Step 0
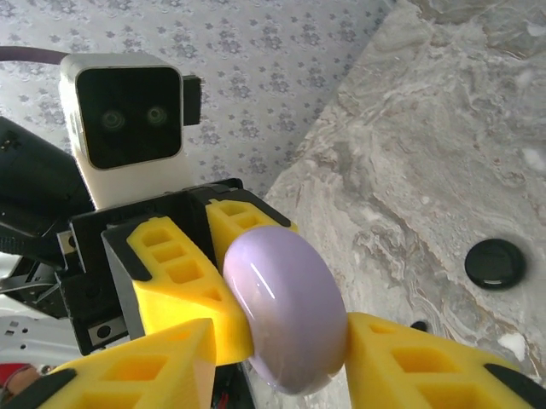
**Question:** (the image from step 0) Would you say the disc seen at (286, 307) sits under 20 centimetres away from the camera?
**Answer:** yes

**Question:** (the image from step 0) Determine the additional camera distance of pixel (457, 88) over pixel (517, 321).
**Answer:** Around 16.3 centimetres, I think.

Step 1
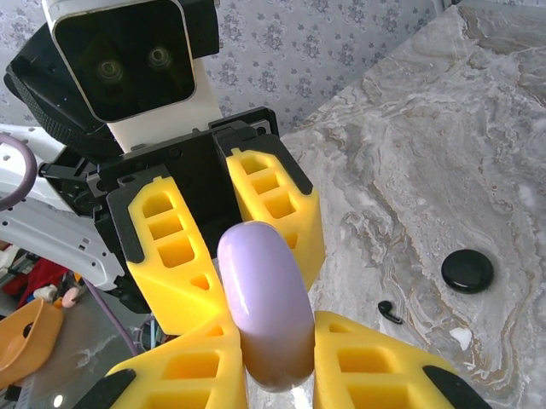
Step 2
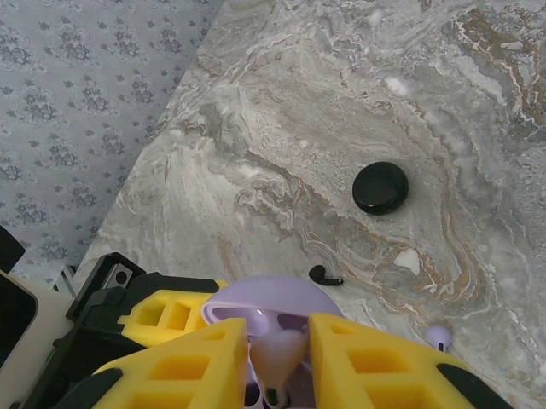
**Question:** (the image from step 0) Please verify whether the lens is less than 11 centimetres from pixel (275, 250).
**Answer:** yes

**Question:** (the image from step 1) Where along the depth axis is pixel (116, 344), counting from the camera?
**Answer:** 61.2 centimetres, roughly.

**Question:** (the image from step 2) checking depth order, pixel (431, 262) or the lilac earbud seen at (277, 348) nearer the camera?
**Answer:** Should be the lilac earbud seen at (277, 348).

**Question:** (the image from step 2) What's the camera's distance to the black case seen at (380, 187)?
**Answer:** Somewhere near 28.8 centimetres.

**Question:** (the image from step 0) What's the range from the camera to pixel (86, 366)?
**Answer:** The camera is 6.5 centimetres from pixel (86, 366).

